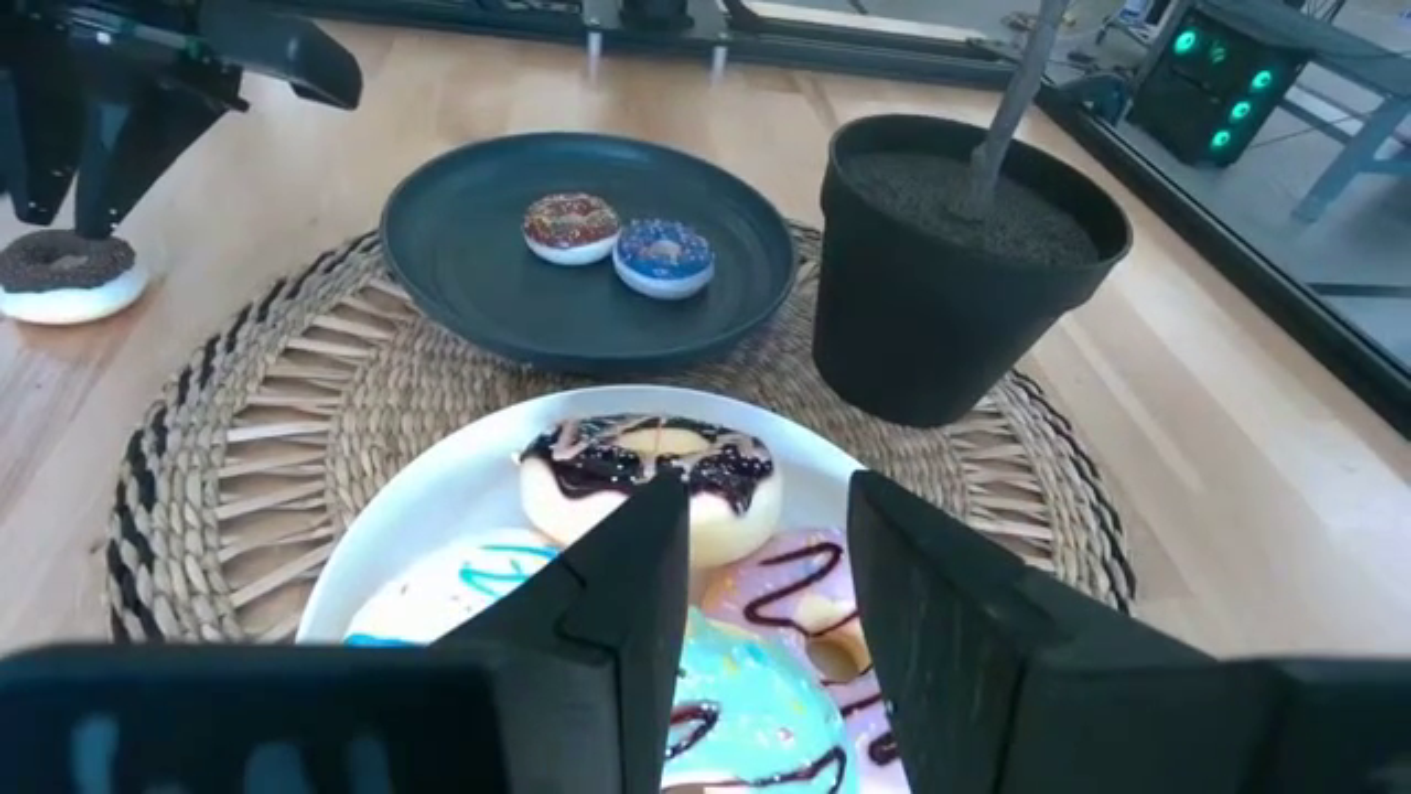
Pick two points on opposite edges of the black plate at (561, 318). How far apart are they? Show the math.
True size ≈ 18.7 cm
Opposite edges: (383, 235), (791, 272)
Apparent size = √((791 − 383)² + (272 − 235)²) = 410 px
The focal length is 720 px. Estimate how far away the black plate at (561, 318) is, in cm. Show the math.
Depth = focal length × true size / apparent size = 720 × 18.7 / 410 = 32.8 cm
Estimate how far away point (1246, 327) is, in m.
0.439
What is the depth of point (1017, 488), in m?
0.305
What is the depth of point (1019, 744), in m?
0.061
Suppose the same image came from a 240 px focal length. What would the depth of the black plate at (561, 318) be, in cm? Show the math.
Depth = focal length × true size / apparent size = 240 × 18.7 / 410 = 10.9 cm
